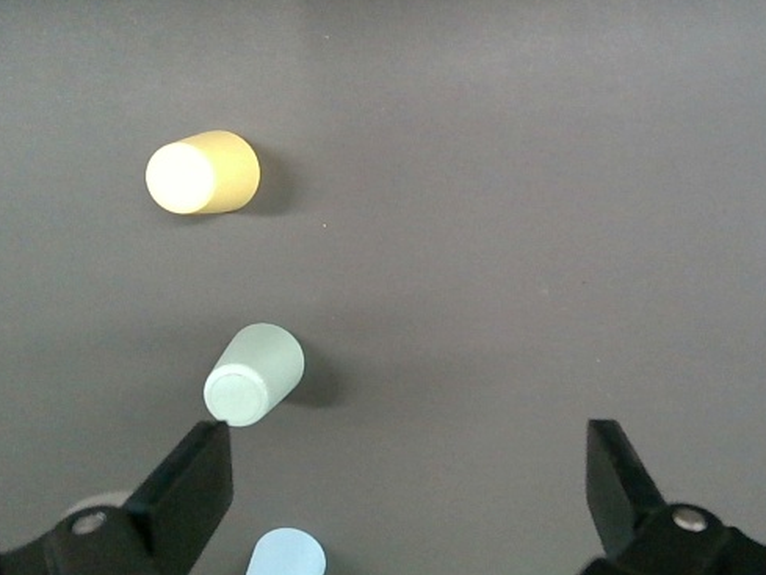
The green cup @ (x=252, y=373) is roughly 2.6 inches across.
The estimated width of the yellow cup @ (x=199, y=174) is 2.7 inches.
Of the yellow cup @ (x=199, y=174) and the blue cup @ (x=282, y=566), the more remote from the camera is the blue cup.
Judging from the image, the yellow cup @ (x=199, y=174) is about 4.0 inches long.
